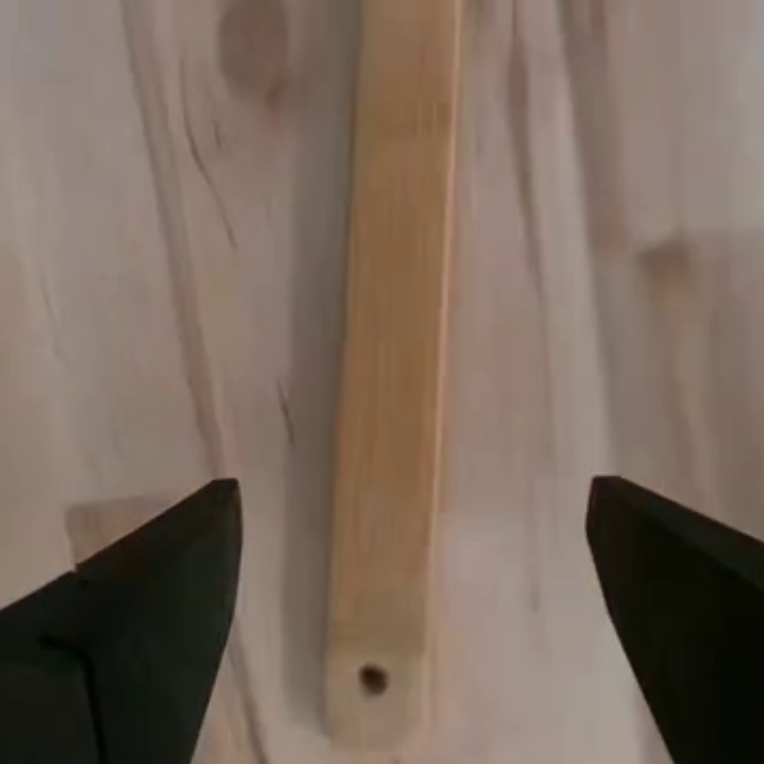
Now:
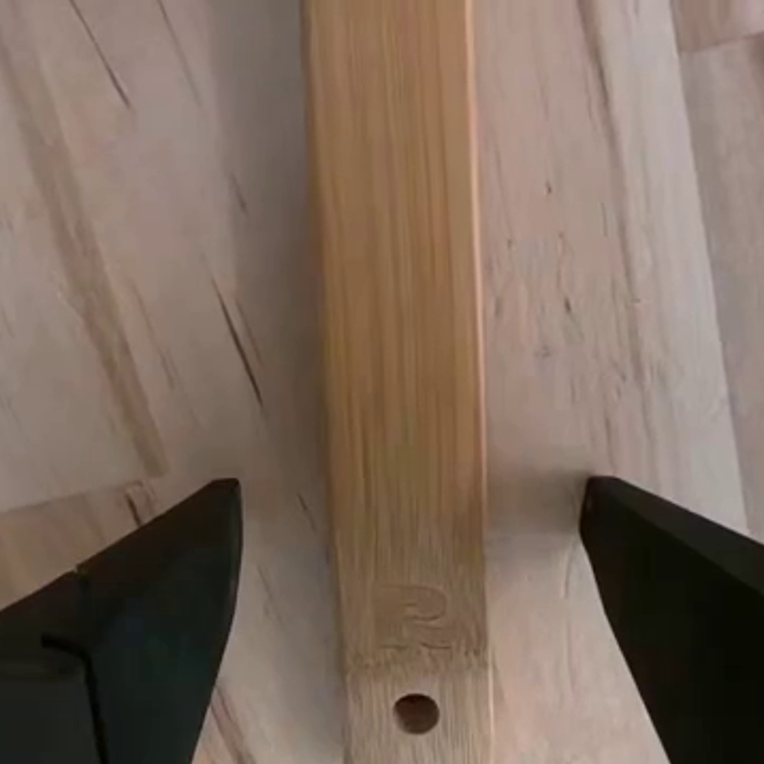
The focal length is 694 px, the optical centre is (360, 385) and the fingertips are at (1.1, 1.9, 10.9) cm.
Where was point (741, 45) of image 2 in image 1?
[633, 255]
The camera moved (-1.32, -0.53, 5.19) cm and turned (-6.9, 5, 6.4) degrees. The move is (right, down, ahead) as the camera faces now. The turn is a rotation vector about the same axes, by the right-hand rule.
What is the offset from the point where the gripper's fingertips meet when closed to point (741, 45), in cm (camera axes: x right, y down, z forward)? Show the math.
Match in image 1: (633, 255)
Lens distortion: small
Without the rotation = (633, 255) rotated by (6.9, -5, -6.4) degrees = (552, 145)
Shift in x = 552 − 741 = -189 px
Pixels from centre = 552 − 360 = 192 px
Depth = (focal length × move right − pixels from centre × move ahead) / shift = (694 × (-1.32) − 192 × 5.19) / (-189) = (-916.08 − 996.48) / (-189) = -1912.56 / (-189) = 10.1 cm
Right of the camera = (x − centre x) × depth / focal length = (741 − 360) × 10.1 / 694 = 5.5 cm
Down from the camera = (y − centre y) × depth / focal length = (45 − 385) × 10.1 / 694 = -4.9 cm
Offset = (right, down, depth) − fingertips = (5.5, -4.9, 10.1) − (1.1, 1.9, 10.9) = (4.4, -6.8, -0.8) cm
Is that point where the fingertips would close? no
